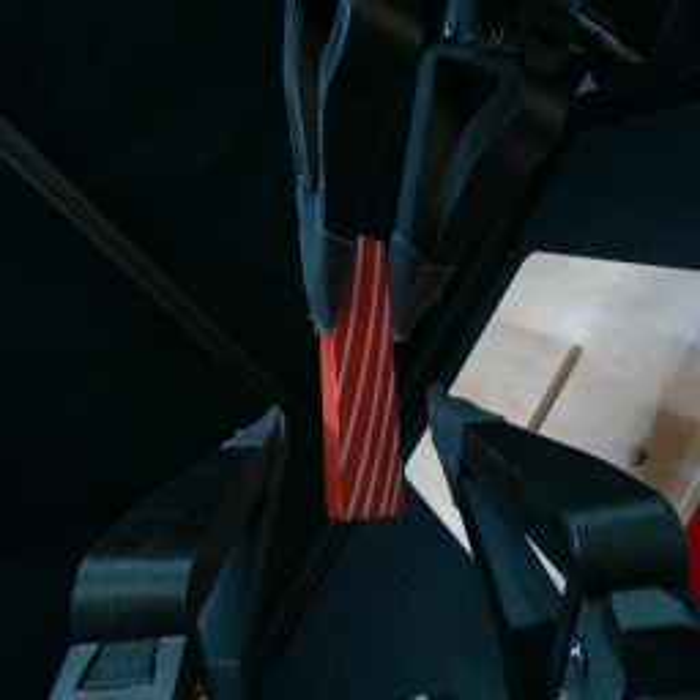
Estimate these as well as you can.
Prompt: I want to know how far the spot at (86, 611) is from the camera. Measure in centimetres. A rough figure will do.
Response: 7 centimetres

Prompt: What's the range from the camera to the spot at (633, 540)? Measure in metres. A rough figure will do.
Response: 0.07 metres

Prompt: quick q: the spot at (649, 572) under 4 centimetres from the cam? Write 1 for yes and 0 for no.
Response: 0

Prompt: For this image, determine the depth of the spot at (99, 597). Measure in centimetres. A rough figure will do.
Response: 7 centimetres

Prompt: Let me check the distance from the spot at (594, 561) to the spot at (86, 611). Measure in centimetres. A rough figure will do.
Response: 8 centimetres

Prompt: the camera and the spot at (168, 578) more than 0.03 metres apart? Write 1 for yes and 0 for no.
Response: 1

